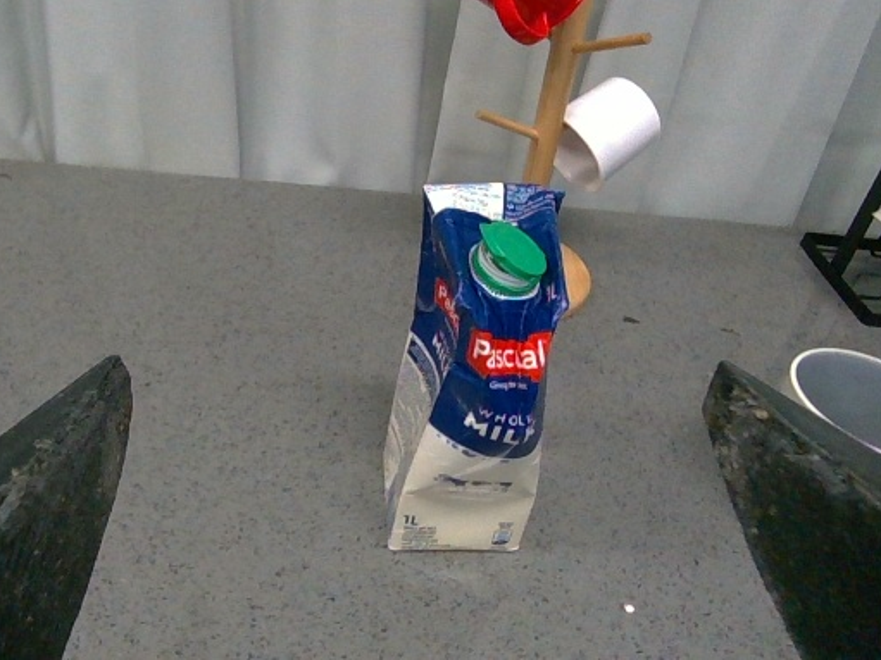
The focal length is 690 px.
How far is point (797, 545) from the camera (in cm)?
8.2
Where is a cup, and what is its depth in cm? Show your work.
Location: (612, 121)
Opposite edges: (557, 169), (643, 92)
Size in pixels = √((643 − 557)² + (169 − 92)²) = 115 px
True size ≈ 8.8 cm
Distance from the camera = focal length × true size / size in pixels = 690 × 8.8 / 115 = 52.8 cm
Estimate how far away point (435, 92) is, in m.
0.674
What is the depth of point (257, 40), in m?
0.661
